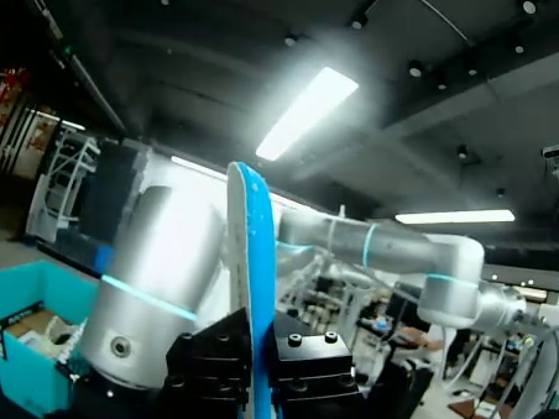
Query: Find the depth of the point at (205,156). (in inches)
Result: about 179.6 in
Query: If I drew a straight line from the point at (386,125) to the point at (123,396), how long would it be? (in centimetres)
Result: about 293.3 cm
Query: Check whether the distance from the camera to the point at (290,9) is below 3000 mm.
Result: yes
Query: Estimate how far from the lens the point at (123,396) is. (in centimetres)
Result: about 14.4 cm
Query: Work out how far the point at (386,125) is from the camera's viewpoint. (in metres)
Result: about 2.558 m
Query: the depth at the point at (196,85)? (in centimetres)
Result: about 306.1 cm
